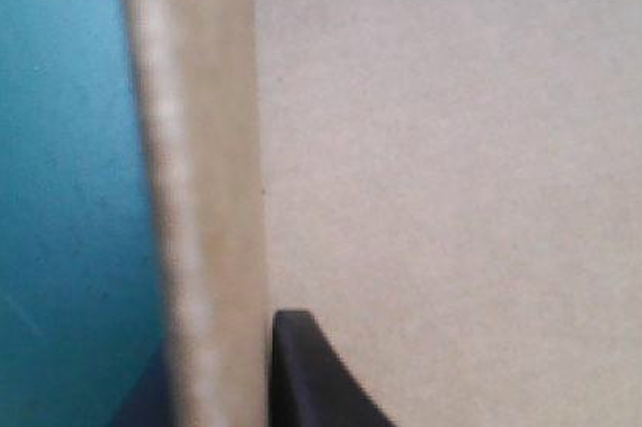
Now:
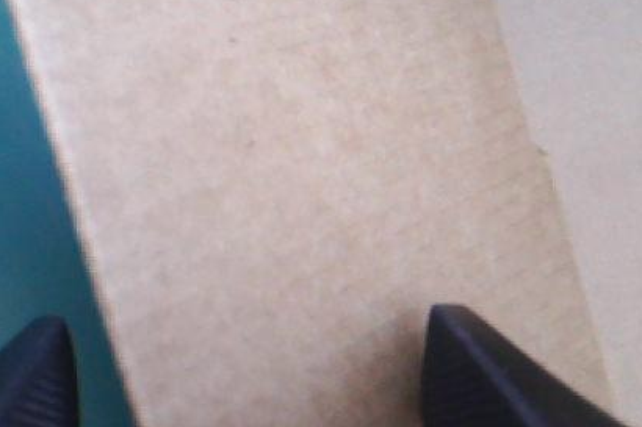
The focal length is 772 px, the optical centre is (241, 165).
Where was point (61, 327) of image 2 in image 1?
on the gripper
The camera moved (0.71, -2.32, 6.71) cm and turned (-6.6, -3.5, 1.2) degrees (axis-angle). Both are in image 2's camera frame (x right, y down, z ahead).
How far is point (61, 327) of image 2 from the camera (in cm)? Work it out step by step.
In image 1: it moves with the camera, so can't triangulate
Depth ~ 11.2 cm
